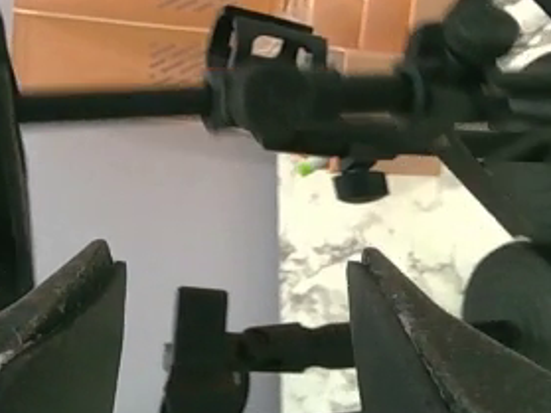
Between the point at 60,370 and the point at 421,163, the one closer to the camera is the point at 60,370.
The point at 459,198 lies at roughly 0.540 m from the camera.
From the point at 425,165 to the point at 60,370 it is 0.468 m.
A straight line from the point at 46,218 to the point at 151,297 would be 0.136 m long.
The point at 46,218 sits 0.780 m from the camera.
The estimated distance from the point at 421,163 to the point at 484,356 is 0.462 m.
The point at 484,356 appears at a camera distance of 0.092 m.
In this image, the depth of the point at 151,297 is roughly 0.817 m.
